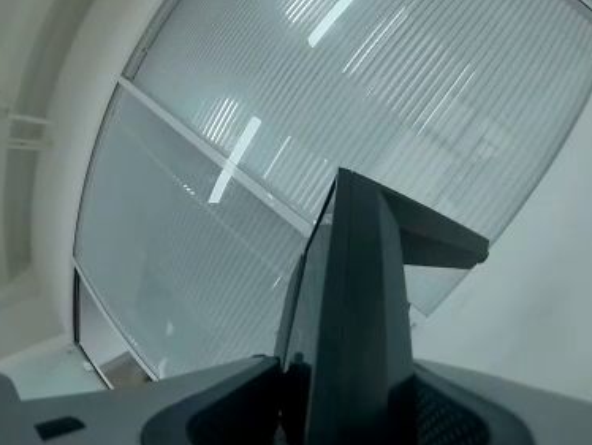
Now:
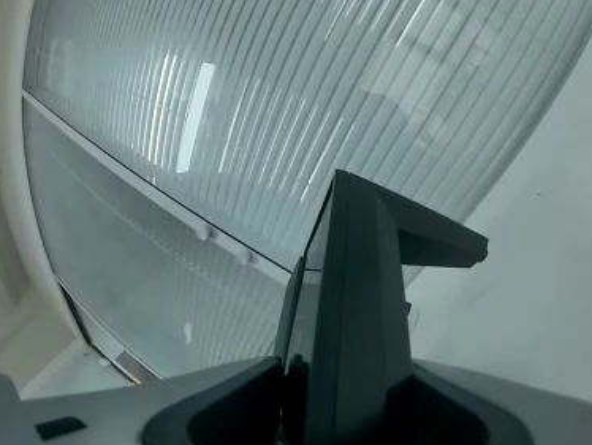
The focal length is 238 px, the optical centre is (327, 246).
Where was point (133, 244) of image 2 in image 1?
[210, 236]
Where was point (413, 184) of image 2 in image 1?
hidden
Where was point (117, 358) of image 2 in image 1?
[104, 363]
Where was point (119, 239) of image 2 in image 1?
[193, 230]
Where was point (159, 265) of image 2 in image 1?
[232, 258]
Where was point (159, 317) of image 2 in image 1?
[201, 313]
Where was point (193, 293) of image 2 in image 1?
[259, 289]
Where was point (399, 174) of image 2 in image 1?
hidden
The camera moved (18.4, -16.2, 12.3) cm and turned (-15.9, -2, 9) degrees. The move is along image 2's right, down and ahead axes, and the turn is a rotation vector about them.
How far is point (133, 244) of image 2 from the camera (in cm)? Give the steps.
Match in image 1: (210, 236)
Lens distortion: too large to triangulate
Depth by eye ~ 56.1 cm
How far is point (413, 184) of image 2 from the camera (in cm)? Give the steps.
Match in image 1: hidden, so can't triangulate
Depth by eye ~ 32.8 cm
